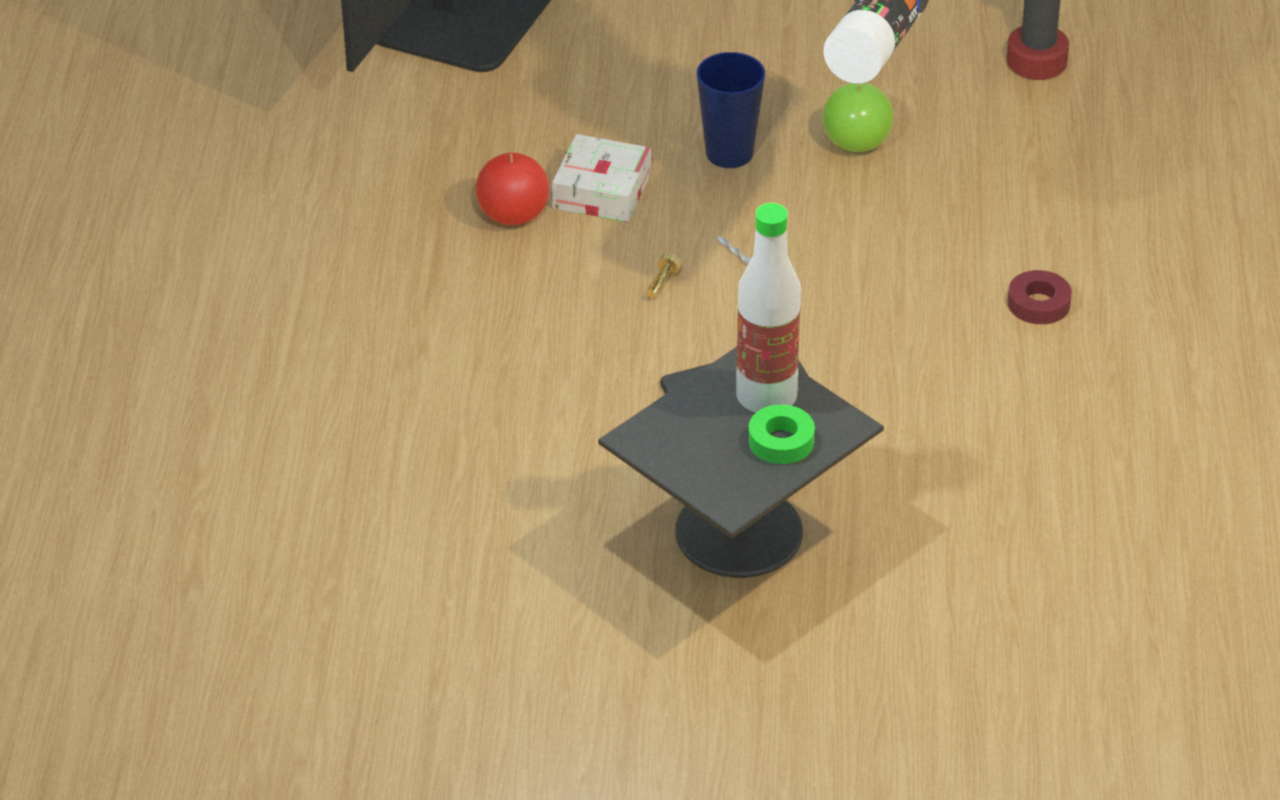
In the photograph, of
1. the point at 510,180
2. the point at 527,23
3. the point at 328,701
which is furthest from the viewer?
the point at 527,23

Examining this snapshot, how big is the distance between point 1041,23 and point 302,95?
0.853 meters

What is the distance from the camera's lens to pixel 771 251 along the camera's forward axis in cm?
330.0

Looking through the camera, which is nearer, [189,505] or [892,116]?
[189,505]

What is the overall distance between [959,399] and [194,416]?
2.614 feet

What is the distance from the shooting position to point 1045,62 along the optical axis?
4.019 m

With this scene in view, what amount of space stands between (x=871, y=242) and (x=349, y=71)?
609 mm

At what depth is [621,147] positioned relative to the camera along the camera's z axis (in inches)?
153.21

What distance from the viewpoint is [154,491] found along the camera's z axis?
3.548 m

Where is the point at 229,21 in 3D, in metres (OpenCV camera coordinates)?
(-0.486, -0.448, 4.130)

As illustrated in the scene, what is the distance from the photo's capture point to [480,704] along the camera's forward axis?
3333 mm

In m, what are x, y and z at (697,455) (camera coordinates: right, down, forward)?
(0.056, 0.054, 3.381)

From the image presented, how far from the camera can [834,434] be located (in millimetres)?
3402

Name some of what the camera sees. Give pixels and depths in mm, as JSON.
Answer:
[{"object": "bottle", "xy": [768, 317], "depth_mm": 3337}, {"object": "cup", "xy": [730, 106], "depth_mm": 3852}]

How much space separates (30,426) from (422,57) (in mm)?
730

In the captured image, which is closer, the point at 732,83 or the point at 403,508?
the point at 403,508

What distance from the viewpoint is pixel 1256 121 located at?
3.982 m

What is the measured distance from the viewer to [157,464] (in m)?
3.577
